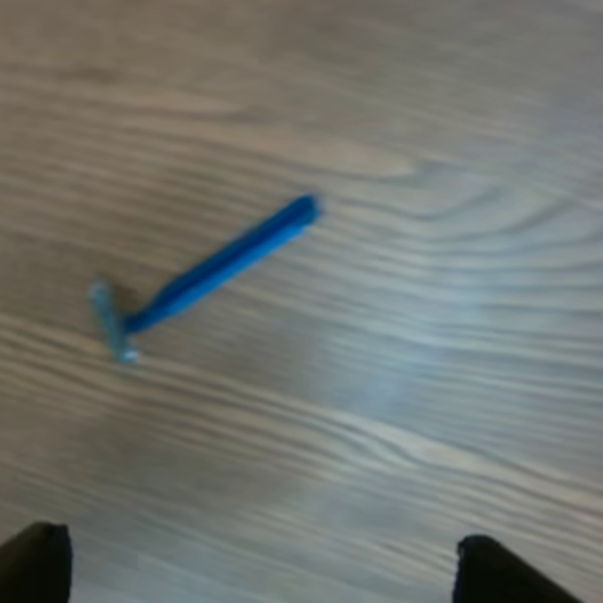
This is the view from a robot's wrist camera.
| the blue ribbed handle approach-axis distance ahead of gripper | 20.2 centimetres |
